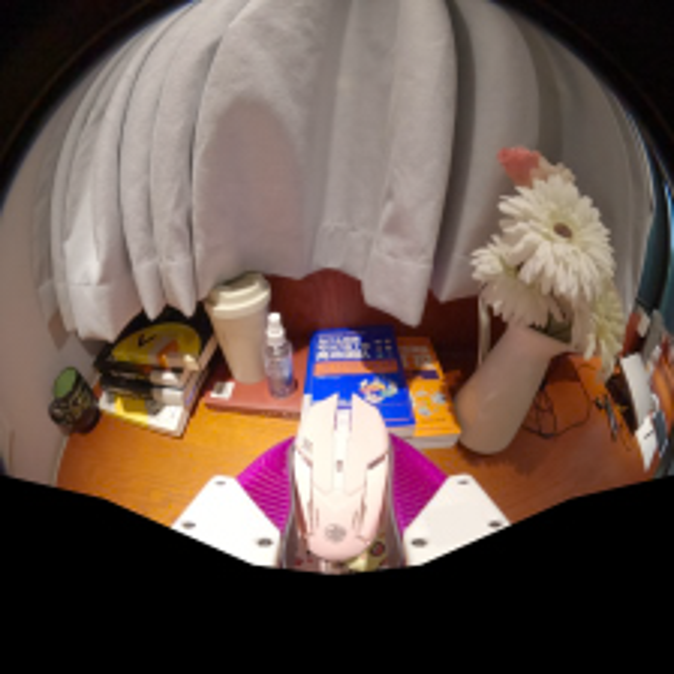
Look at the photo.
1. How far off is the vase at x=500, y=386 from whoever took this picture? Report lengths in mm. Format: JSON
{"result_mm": 285}
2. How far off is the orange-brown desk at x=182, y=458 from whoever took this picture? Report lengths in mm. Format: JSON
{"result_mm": 298}
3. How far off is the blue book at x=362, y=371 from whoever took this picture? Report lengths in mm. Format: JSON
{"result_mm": 389}
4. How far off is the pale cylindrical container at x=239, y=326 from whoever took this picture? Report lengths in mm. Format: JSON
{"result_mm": 316}
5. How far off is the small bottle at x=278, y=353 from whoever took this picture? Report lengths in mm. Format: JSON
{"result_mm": 327}
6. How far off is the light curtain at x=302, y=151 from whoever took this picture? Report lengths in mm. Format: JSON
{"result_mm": 230}
